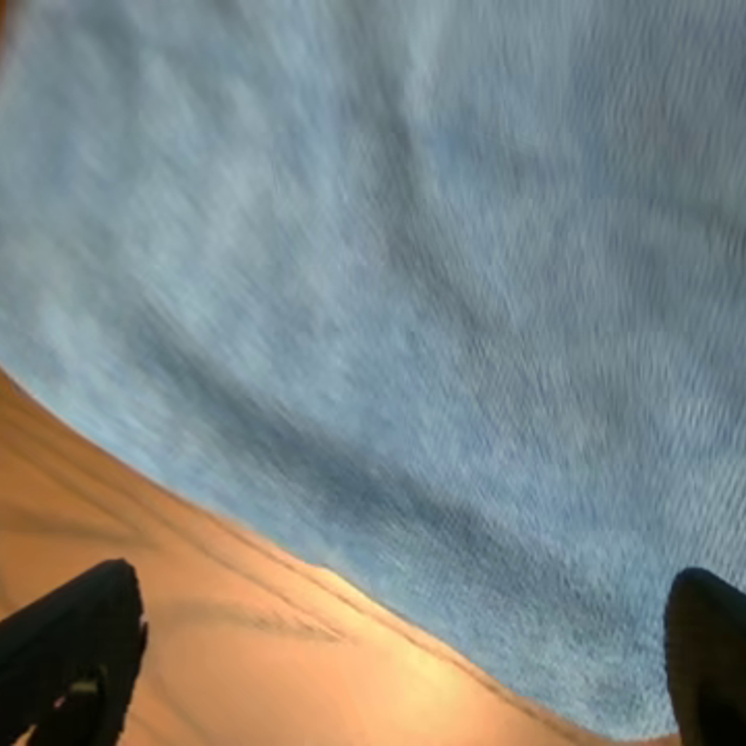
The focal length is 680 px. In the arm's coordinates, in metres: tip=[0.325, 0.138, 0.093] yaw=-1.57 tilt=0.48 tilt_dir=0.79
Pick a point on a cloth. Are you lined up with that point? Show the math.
Cloth: pixel (475, 276)
Where the gripper would land: (526, 459)
Error right in the picture ≈ -0.016 m
Error up in the picture ≈ 0.052 m
Picture right, in the arm's axes = (cos(yaw), sin(yaw)) = (cos(-1.57), sin(-1.57)) = (0.001, -1.000)
Picture up, in the arm's axes = (-sin(yaw), cos(yaw)) = (1.000, 0.001)
Move = error right × picture right + error up × picture up = -0.016 × (0.001, -1.000) + 0.052 × (1.000, 0.001) = (0.052, 0.016) m
Target = tip + move = (0.325, 0.138) + (0.052, 0.016) = (0.377, 0.154) m
Length of the move = √(0.052² + 0.016²) = 0.054 m
Lined up (within 0.02 m)? 0.054 ≥ 0.02, so no
